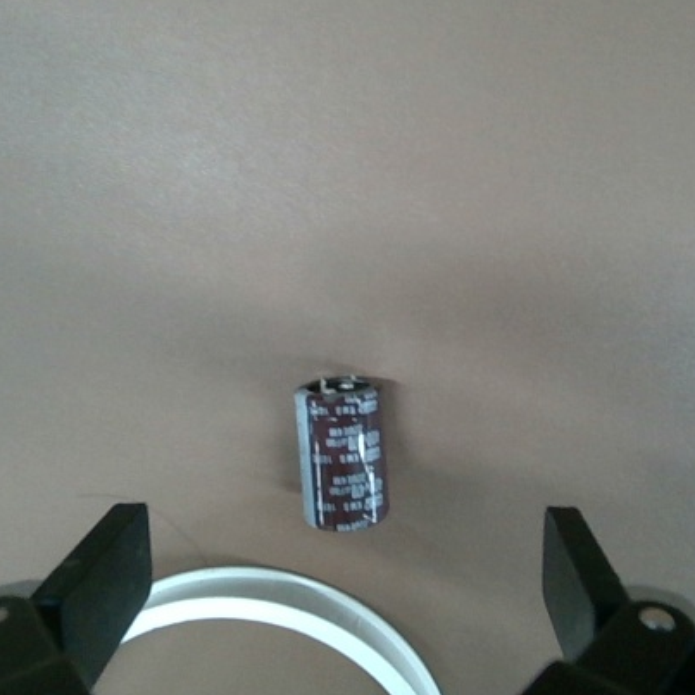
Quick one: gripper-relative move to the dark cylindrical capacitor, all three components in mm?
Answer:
left: 5 millimetres / up: 1 millimetre / forward: 54 millimetres
